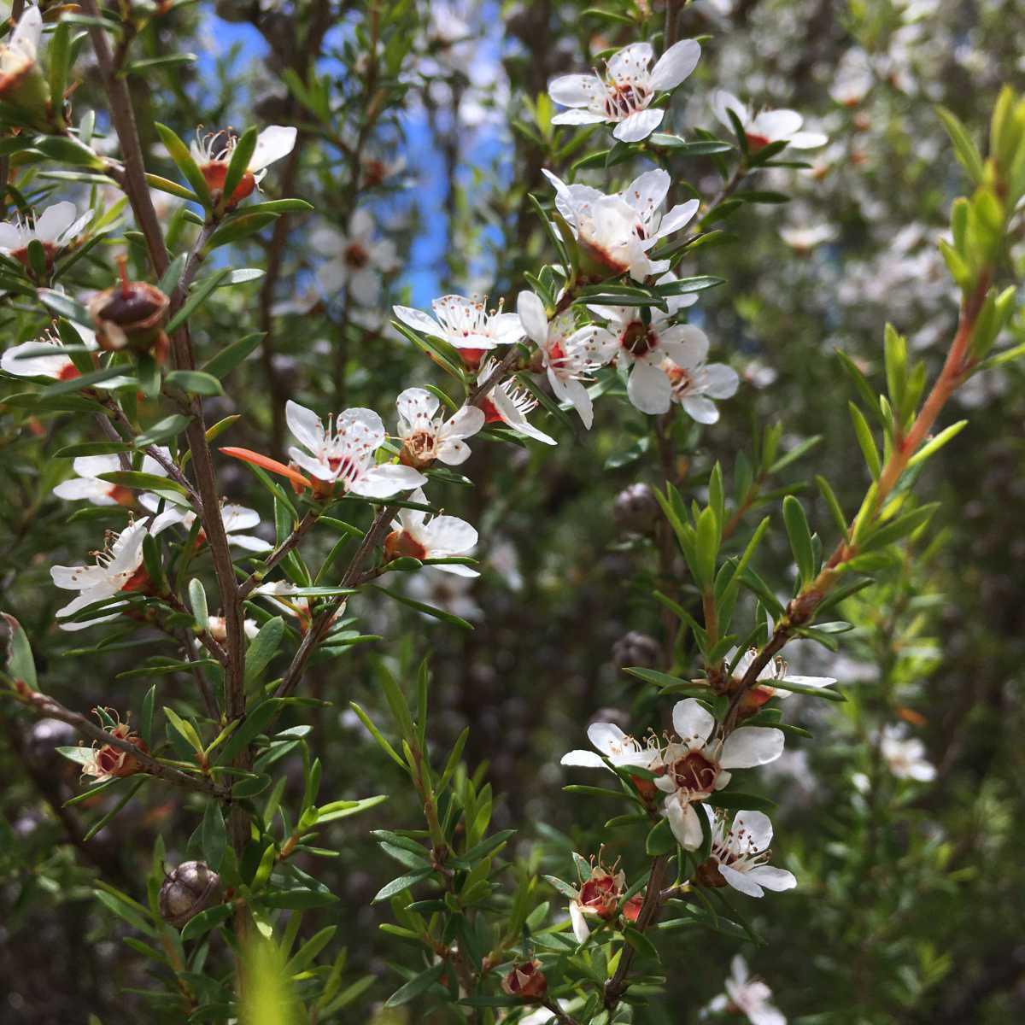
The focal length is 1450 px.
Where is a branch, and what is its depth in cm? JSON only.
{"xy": [117, 742], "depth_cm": 13.9}
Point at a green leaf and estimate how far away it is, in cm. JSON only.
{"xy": [799, 537], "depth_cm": 13.7}
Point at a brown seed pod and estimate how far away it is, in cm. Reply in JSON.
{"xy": [188, 892], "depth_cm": 15.4}
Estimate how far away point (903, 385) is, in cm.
13.5
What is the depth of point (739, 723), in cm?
14.1
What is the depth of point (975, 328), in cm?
12.9
